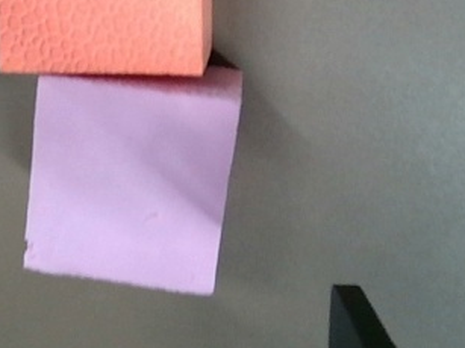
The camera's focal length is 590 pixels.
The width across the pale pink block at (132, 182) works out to 59 millimetres.
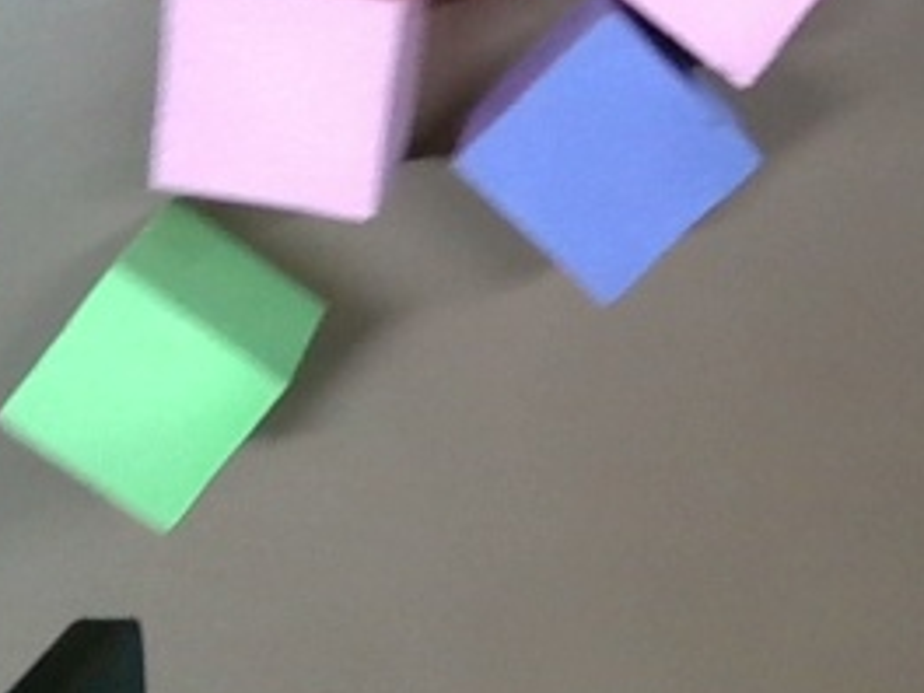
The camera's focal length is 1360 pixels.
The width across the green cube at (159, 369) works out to 59 millimetres.
